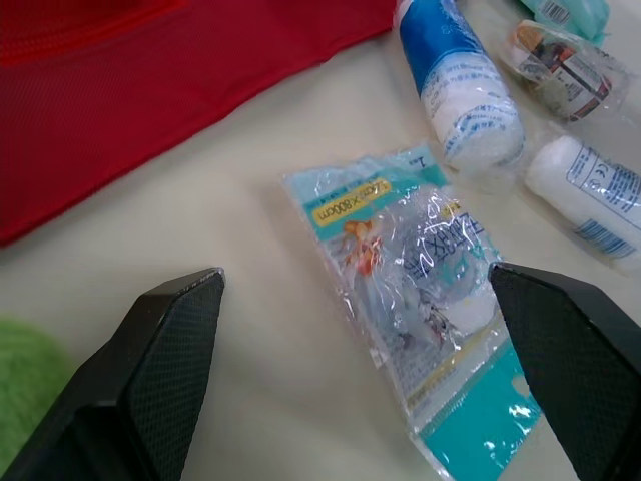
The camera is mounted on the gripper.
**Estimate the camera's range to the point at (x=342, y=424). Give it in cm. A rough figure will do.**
10 cm

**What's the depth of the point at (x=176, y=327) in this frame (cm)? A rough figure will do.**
7 cm

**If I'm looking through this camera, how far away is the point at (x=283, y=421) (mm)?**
94 mm

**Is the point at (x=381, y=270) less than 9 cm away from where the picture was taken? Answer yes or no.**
no

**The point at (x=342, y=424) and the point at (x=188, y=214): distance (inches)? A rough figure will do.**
3 in

